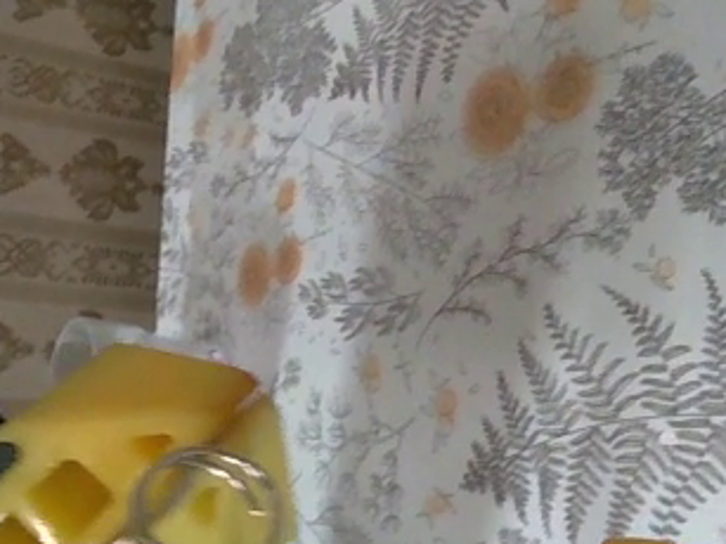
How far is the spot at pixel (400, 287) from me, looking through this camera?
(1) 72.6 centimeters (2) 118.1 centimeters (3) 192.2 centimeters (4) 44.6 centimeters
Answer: 4
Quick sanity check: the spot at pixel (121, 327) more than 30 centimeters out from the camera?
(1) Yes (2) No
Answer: 1
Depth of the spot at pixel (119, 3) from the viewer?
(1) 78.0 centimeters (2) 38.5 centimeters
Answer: 1
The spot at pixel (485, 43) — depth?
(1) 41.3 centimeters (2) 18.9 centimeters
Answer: 1
